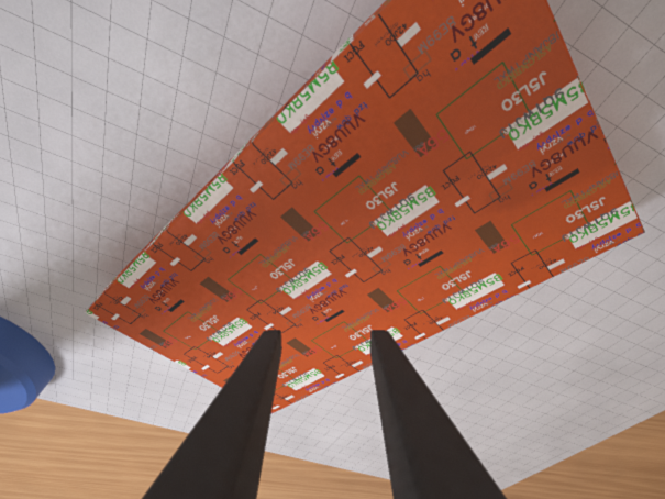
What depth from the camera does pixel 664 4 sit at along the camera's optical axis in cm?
10.1

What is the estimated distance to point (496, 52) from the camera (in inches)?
3.63

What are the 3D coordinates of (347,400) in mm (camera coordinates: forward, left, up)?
(235, -11, -106)

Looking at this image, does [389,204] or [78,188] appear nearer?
[389,204]

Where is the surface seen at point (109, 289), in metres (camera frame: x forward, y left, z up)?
(0.152, 0.098, -0.018)

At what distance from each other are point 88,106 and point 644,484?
48.8cm

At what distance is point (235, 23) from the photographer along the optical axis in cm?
11.0

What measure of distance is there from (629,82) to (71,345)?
30.1 centimetres

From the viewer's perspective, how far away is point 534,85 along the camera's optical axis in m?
0.096

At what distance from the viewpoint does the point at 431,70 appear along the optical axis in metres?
0.096

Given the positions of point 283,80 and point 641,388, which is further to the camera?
point 641,388

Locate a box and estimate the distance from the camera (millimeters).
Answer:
(386,198), 119 millimeters

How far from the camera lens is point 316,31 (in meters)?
0.110

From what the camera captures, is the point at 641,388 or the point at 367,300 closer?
the point at 367,300

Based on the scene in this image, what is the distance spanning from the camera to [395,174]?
114 mm

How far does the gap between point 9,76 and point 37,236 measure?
0.073 m

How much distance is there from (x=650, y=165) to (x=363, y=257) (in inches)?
4.59

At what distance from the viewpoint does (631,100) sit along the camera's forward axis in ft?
0.383
